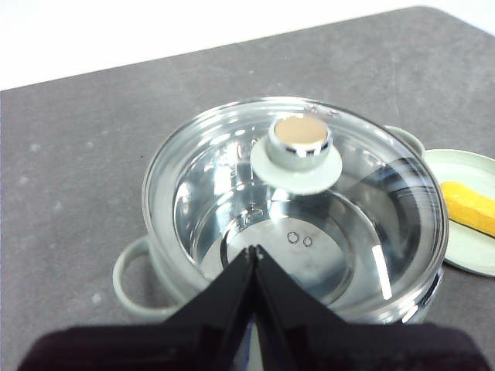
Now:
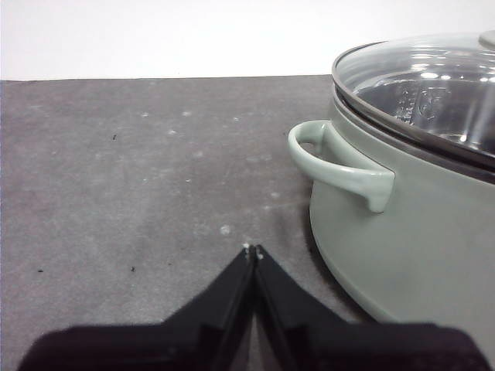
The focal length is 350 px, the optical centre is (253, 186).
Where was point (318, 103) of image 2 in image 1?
[172, 104]
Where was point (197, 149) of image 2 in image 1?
[55, 200]
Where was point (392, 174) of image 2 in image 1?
hidden
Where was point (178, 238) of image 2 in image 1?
[54, 321]
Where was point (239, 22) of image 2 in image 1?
[67, 17]
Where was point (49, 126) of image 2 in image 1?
out of view
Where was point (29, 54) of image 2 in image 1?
out of view
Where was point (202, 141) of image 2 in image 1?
[58, 187]
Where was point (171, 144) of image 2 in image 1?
[25, 199]
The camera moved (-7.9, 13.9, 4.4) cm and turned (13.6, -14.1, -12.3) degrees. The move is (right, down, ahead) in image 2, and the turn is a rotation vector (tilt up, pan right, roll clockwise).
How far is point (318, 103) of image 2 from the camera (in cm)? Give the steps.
Match in image 1: (172, 104)
Lens distortion: small
With the camera's turn undone = (172, 104) rotated by (-13.6, 14.1, 12.3) degrees = (270, 184)
Parallax in y = 184 - 103 = 81 px
Pixels from centre = 184 - 186 = -2 px
Depth = (focal length * move down - pixels from centre * move ahead) / parallax = (350 * 13.9 - (-2) * 4.4) / 81 = (4865 - (-8.8)) / 81 = 4873.8 / 81 = 60.2 cm
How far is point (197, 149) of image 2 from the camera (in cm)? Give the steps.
Match in image 1: (55, 200)
Lens distortion: small
With the camera's turn undone = (55, 200) rotated by (-13.6, 14.1, 12.3) degrees = (146, 248)
Parallax in y = 248 - 149 = 99 px
Pixels from centre = 248 - 186 = 62 px
Depth = (focal length * move down - pixels from centre * move ahead) / parallax = (350 * 13.9 - 62 * 4.4) / 99 = (4865 - 272.8) / 99 = 4592.2 / 99 = 46.4 cm
